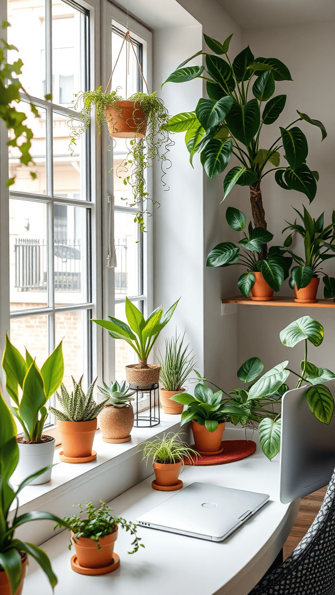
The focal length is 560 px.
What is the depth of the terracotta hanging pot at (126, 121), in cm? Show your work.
Edge pixels: (106, 118), (146, 118)
Real size ≈ 15.7 cm
Size in the image = 146 - 106 = 40 px
Depth = focal length * real size / size in the image = 560 * 15.7 / 40 = 219.8 cm
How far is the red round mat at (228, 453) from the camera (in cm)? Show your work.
Edge pixels: (184, 460), (256, 445)
Real size ≈ 31.5 cm
Size in the image = sqrt((256 - 184)^2 + (460 - 445)^2) = 74 px
Depth = focal length * real size / size in the image = 560 * 31.5 / 74 = 238.4 cm
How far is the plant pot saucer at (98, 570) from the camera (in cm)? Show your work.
Edge pixels: (70, 565), (120, 563)
Real size ≈ 12.7 cm
Size in the image = sqrt((120 - 70)^2 + (565 - 563)^2) = 50 px
Depth = focal length * real size / size in the image = 560 * 12.7 / 50 = 142.2 cm
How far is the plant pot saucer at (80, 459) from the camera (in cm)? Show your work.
Edge pixels: (58, 457), (96, 456)
Real size ≈ 12.8 cm
Size in the image = sqrt((96 - 58)^2 + (457 - 456)^2) = 38 px
Depth = focal length * real size / size in the image = 560 * 12.8 / 38 = 188.6 cm
